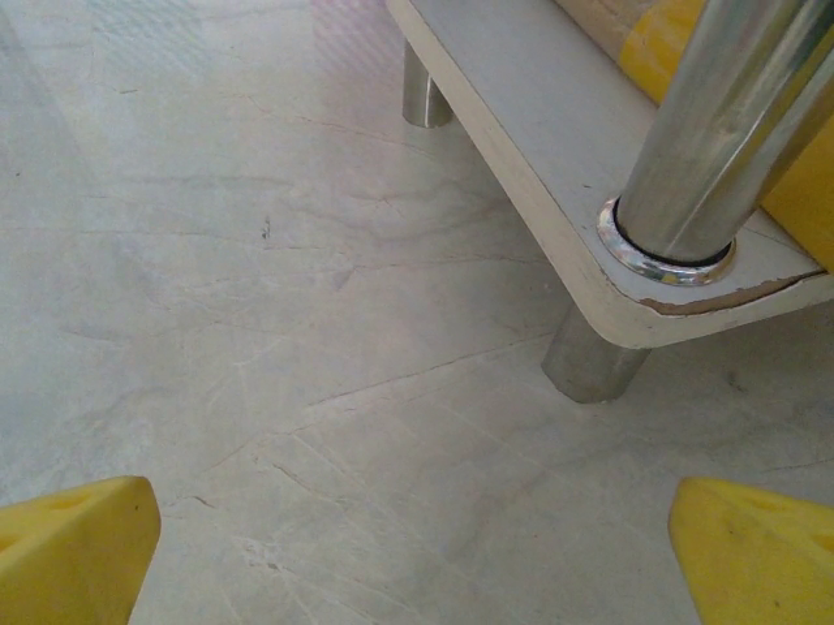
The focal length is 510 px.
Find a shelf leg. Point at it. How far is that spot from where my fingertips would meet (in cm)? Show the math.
Where the fingertips would meet: at (413, 507), depth ≈ 9.3 cm
Shelf leg: at (592, 370), depth ≈ 14.9 cm
Ahead = object depth - fingertip depth = 14.9 - 9.3 = 5.6 cm
Right of the fingertips ≈ 5.2 cm
Down from the fingertips ≈ -1.9 cm
Distance = sqrt(ahead^2 + right^2 + down^2) = sqrt(5.6^2 + 5.2^2 + (-1.9)^2) = 7.9 cm
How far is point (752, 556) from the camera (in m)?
0.072
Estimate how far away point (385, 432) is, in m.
0.156
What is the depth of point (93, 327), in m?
0.176
